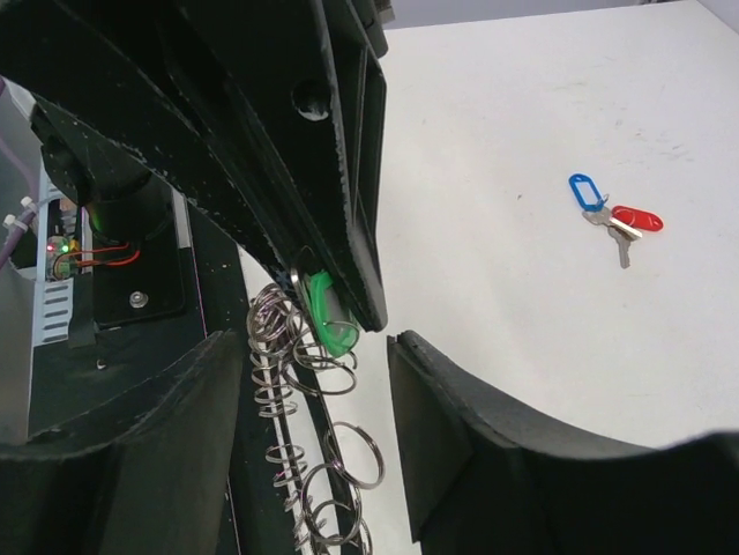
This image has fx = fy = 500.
**Tell me how much farther the gripper must advance to line up with the red key at pixel (639, 219).
(A) 6.9 inches
(B) 10.2 inches**
B

**Is the red key at pixel (639, 219) to the gripper's left or to its right?
(A) left
(B) right**
B

